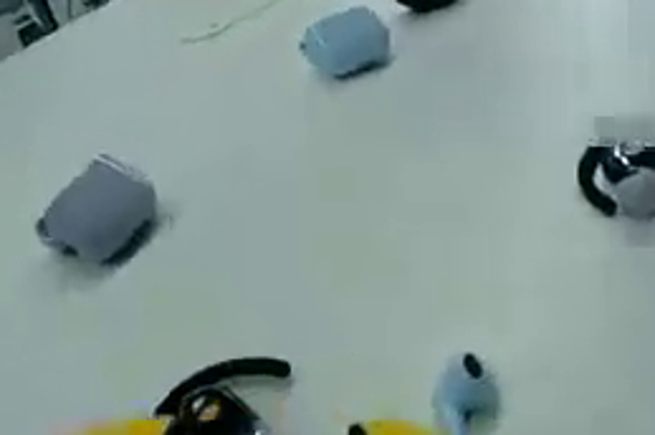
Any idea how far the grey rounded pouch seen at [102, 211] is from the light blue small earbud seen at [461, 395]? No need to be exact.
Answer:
about 17 cm
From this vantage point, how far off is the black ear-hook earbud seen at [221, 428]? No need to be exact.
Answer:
about 12 cm
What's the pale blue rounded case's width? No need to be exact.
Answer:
about 5 cm
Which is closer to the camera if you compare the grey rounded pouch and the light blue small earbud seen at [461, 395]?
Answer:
the light blue small earbud
